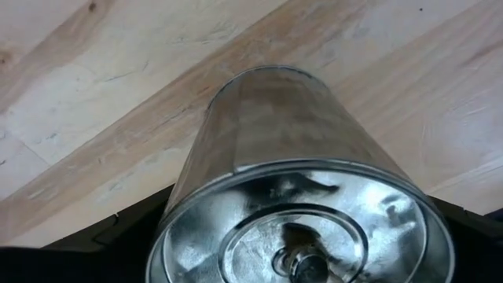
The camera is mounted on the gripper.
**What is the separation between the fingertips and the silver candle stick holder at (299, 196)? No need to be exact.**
About 0.05 meters.

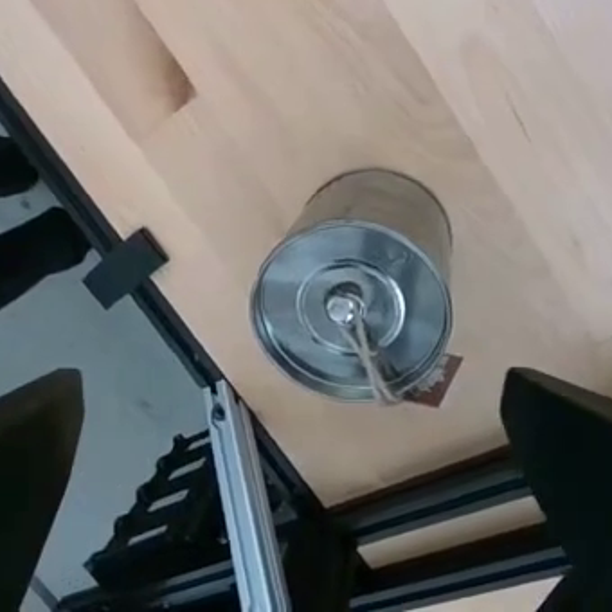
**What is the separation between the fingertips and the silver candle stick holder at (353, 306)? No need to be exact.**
About 0.11 meters.

